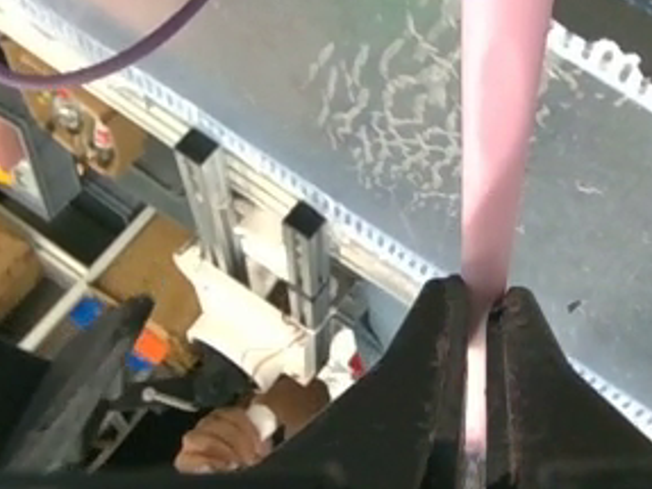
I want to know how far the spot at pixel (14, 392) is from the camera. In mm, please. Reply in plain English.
Looking through the camera, the spot at pixel (14, 392) is about 313 millimeters away.

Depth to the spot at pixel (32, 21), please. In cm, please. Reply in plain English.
From the viewpoint of this photo, the spot at pixel (32, 21) is 93.1 centimeters away.

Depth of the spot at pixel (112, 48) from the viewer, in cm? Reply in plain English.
From the viewpoint of this photo, the spot at pixel (112, 48) is 86.1 centimeters away.

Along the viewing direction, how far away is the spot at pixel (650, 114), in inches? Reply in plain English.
From where the picture was taken, the spot at pixel (650, 114) is about 18.3 inches away.

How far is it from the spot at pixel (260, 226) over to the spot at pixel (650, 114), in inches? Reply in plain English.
From the spot at pixel (260, 226) to the spot at pixel (650, 114) it is 21.6 inches.

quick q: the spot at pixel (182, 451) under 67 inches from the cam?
Yes.

